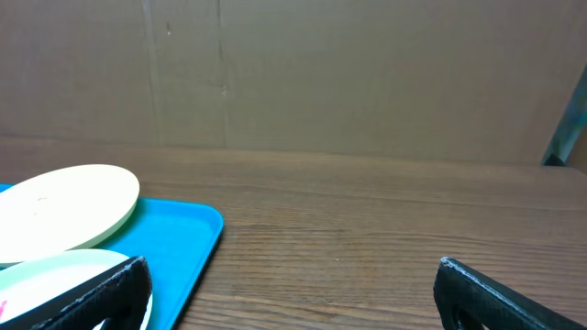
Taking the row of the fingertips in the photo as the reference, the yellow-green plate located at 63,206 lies above it.
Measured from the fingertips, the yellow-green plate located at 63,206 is 44.1 centimeters away.
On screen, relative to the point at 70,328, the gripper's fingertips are higher.
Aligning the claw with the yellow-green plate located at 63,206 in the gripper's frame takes 31.5 centimeters to the left and 15.1 centimeters down.
